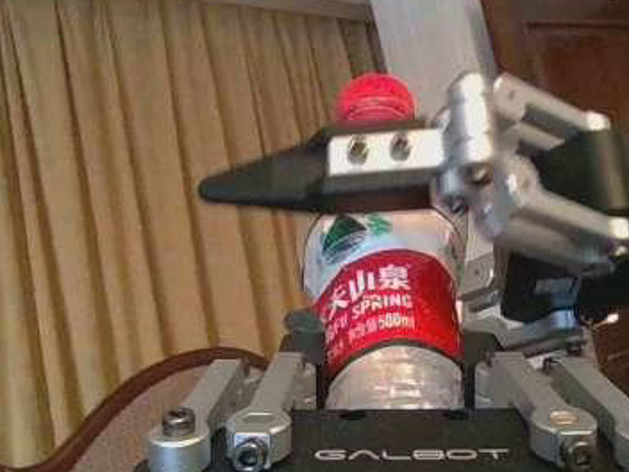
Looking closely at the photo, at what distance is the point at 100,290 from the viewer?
88.12 inches

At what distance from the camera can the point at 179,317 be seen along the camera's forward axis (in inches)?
93.17

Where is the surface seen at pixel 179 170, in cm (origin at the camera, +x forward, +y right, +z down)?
(247.3, -46.7, -23.0)

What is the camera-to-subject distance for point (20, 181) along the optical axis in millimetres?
2134

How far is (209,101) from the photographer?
2.593m

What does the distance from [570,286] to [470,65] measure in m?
2.147

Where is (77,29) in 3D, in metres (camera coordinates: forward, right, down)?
(2.358, -0.793, -0.695)

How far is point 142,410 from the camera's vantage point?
1.665 metres

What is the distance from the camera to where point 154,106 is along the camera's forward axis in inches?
96.93

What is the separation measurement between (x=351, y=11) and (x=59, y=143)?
137.6cm

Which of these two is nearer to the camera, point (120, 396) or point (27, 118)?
point (120, 396)

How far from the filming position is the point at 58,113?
88.71 inches

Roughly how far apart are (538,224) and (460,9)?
227.6cm

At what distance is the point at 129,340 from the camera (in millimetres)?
2263

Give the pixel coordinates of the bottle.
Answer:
(388, 303)

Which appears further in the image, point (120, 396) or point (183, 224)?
point (183, 224)

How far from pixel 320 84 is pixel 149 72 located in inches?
29.62

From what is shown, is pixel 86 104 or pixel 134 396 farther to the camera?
pixel 86 104
